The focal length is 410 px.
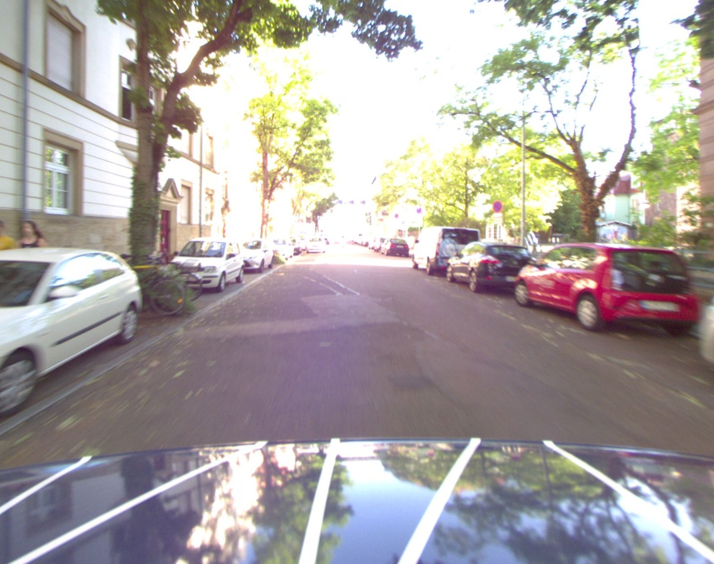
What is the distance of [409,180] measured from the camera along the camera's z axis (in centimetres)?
3427

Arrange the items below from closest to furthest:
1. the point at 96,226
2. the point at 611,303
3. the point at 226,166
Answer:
the point at 611,303 → the point at 96,226 → the point at 226,166

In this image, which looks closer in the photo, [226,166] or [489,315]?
[489,315]

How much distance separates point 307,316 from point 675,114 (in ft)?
92.2

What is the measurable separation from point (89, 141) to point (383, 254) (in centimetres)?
2568

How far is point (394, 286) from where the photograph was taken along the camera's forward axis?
1364 centimetres

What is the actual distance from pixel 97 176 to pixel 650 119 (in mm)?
30788

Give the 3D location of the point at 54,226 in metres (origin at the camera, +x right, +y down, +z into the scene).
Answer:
(-7.29, -1.33, 9.47)

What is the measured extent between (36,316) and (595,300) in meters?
7.56

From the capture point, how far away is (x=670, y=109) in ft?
88.7

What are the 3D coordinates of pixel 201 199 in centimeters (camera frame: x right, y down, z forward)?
(-776, -411, 1980)

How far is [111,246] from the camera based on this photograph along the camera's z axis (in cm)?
1198

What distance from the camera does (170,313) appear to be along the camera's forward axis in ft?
26.1

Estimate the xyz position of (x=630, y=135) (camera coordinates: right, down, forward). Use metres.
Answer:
(10.29, -5.58, 15.69)

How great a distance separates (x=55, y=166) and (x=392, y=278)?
36.7ft

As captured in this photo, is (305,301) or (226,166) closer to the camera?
(305,301)

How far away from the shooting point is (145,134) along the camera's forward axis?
307 inches

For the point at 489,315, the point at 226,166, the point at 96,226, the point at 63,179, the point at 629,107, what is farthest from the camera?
the point at 226,166

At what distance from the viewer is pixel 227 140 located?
81.2ft

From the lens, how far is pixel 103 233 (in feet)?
37.9

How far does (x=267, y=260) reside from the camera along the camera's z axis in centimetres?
1808

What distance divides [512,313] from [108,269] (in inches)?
307

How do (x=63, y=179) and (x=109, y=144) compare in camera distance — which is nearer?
(x=63, y=179)
